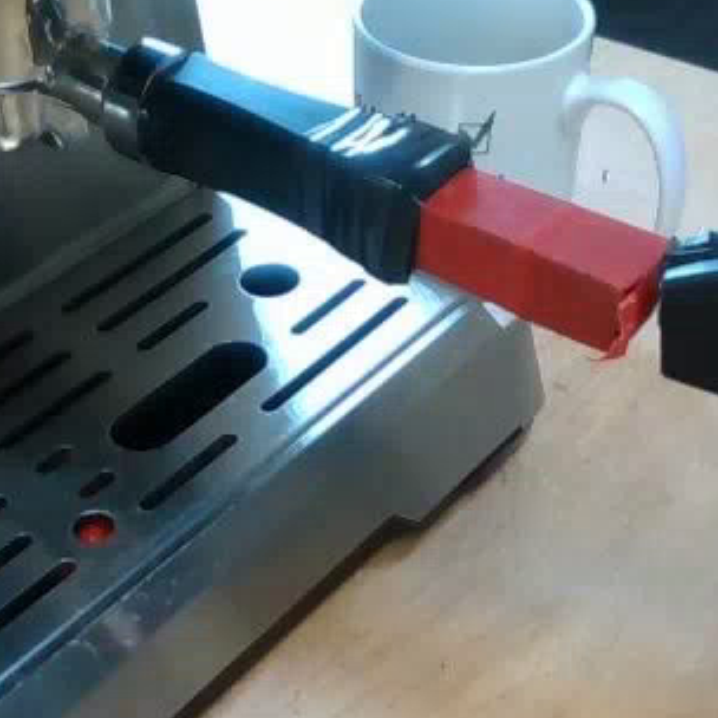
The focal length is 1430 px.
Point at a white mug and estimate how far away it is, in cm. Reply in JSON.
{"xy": [473, 48], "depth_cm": 52.5}
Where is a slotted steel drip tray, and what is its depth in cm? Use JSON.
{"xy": [8, 560], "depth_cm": 36.0}
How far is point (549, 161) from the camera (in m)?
0.49
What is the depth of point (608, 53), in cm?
67.2
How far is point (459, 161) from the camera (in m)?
0.28
